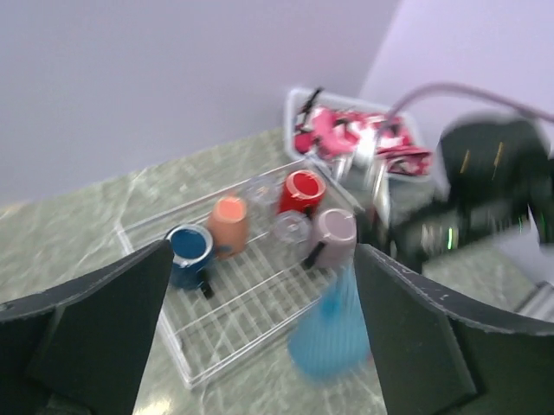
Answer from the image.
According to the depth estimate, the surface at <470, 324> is 2.5 inches from the camera.
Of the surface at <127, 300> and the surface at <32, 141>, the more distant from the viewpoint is the surface at <32, 141>.
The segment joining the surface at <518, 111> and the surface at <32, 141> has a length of 38.3 inches.
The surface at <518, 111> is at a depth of 28.8 inches.
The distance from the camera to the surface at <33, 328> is 2.6 inches.
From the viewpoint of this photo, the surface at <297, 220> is 23.7 inches away.
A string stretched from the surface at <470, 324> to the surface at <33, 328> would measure 3.3 inches.
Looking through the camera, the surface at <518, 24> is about 26.8 inches away.
